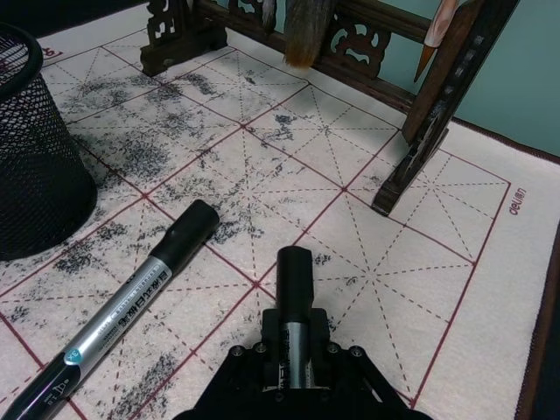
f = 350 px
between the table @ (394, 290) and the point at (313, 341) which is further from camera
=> table @ (394, 290)
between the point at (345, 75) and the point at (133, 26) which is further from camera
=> point at (133, 26)
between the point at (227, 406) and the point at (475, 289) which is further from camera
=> point at (475, 289)
